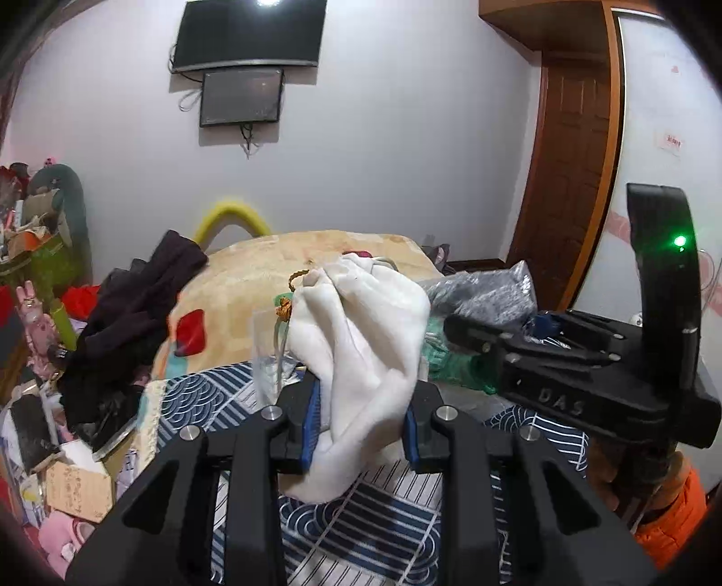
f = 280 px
the wooden door at (573, 158) distance from lens = 134.5 centimetres
the white drawstring pouch at (366, 334) observed depth = 10.5 centimetres
deeper object, the surface at (421, 304) vs the surface at (211, 97) = The surface at (211, 97)
the surface at (512, 112) distance from lens = 155.0 centimetres
depth to the surface at (133, 266) = 66.2 centimetres
proximity winner the surface at (352, 73) vs the surface at (413, 398) = The surface at (413, 398)
